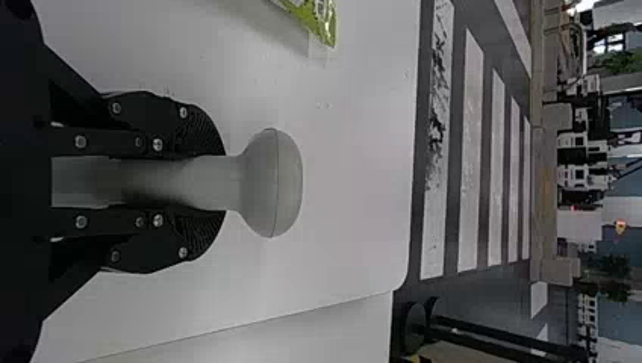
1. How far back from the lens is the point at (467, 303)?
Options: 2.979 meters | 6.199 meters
2.979 meters
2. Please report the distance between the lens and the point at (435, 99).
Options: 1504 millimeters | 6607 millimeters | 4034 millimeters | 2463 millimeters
2463 millimeters
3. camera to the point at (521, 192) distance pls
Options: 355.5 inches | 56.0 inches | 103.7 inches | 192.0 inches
192.0 inches
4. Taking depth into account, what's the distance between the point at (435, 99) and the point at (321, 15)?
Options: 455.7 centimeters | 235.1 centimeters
235.1 centimeters
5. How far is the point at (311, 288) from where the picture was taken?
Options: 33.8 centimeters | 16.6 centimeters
33.8 centimeters
